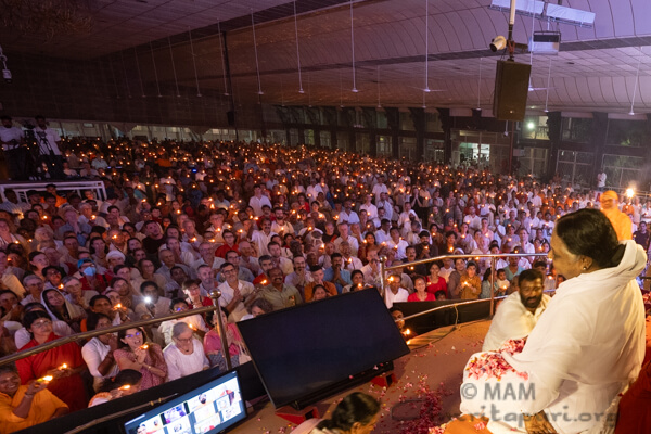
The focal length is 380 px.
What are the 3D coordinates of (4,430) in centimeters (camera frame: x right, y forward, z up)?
(-207, 246, -138)

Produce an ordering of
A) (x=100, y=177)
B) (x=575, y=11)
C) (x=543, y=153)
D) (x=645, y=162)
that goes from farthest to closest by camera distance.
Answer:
1. (x=543, y=153)
2. (x=645, y=162)
3. (x=100, y=177)
4. (x=575, y=11)

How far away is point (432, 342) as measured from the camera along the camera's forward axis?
319cm

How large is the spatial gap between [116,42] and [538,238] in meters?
14.1

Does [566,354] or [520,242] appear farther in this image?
[520,242]

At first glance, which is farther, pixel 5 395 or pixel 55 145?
pixel 55 145

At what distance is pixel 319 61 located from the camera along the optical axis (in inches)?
480

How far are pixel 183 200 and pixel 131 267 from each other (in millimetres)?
3528

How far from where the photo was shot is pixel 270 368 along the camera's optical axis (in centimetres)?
211

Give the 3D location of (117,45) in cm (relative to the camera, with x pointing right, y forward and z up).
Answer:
(-732, 1341, 606)

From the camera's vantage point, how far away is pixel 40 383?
251 centimetres

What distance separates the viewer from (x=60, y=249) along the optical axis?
5.46 m

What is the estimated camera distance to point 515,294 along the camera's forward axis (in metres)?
2.28

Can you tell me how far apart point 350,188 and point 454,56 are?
4310 millimetres

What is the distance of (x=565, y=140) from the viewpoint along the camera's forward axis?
16.4 meters

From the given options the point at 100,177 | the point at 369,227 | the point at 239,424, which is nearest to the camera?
the point at 239,424

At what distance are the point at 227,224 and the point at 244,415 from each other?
196 inches

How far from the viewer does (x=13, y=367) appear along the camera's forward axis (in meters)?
2.74

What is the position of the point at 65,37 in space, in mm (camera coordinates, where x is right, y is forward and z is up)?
(-8345, 12234, 5767)

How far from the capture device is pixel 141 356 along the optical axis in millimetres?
3191

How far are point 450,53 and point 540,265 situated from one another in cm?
618

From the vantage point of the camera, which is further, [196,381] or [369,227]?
[369,227]

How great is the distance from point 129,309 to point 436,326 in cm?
329
